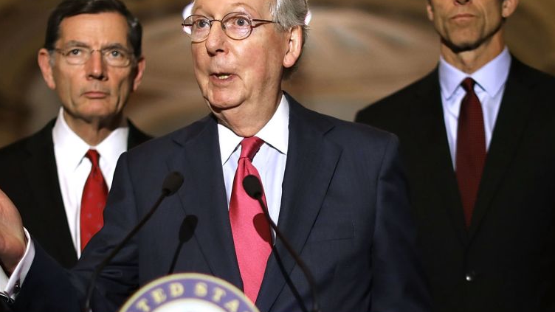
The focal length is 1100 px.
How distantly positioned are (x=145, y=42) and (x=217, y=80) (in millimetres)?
14112

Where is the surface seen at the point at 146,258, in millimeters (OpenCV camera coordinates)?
(-254, 199, 2130)

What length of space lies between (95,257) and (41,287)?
20 cm

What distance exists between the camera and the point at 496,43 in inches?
113

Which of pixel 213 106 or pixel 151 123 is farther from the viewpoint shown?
pixel 151 123

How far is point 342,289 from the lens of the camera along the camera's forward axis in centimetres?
208

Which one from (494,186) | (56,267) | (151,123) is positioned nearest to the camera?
(56,267)

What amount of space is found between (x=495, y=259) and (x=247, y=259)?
0.78 metres

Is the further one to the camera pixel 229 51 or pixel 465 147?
pixel 465 147

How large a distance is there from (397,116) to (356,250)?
32.8 inches

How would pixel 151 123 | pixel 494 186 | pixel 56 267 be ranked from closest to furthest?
pixel 56 267 < pixel 494 186 < pixel 151 123

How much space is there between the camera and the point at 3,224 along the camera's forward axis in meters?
1.92

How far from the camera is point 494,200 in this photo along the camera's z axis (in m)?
2.68

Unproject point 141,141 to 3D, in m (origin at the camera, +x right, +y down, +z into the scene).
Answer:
(-0.40, -0.04, 3.20)

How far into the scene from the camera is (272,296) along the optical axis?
2.02m

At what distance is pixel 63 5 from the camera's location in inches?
123

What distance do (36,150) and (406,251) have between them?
1.23m

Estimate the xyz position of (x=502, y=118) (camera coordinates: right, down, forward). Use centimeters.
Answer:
(56, -9, 276)

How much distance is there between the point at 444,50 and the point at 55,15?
1.10 meters

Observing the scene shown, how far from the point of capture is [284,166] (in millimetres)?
2229

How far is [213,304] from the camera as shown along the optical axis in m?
1.51

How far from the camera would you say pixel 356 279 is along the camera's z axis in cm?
211

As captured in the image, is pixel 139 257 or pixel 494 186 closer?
pixel 139 257
